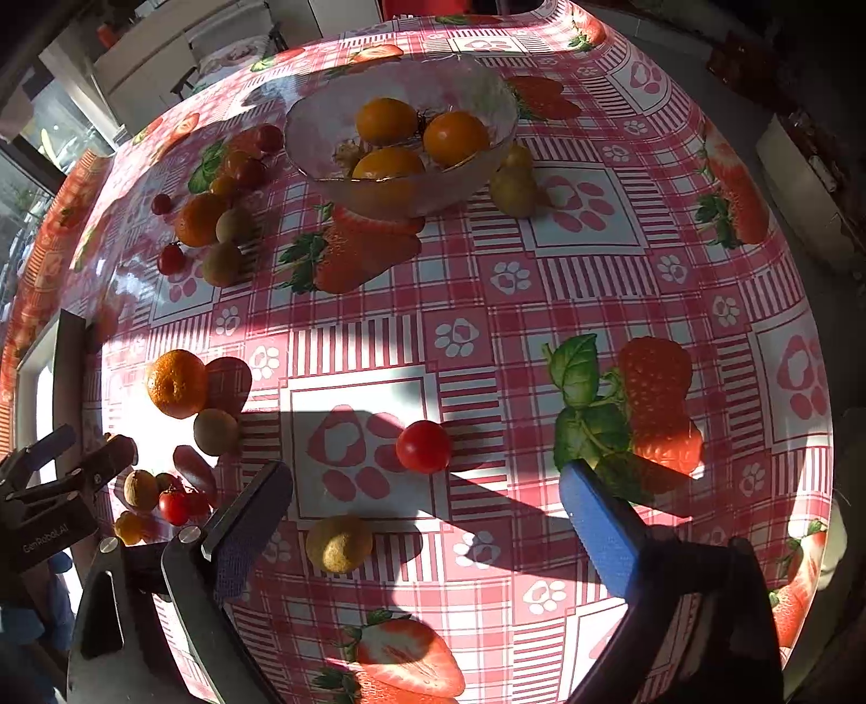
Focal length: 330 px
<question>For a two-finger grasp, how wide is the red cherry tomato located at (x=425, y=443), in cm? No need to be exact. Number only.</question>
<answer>2</answer>
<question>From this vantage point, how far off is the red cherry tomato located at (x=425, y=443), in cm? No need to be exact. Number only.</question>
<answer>12</answer>
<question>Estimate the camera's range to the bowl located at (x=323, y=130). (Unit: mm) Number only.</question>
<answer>158</answer>
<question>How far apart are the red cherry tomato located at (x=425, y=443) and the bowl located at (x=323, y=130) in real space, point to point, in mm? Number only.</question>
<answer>188</answer>
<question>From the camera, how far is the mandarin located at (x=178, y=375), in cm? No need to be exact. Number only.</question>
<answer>13</answer>
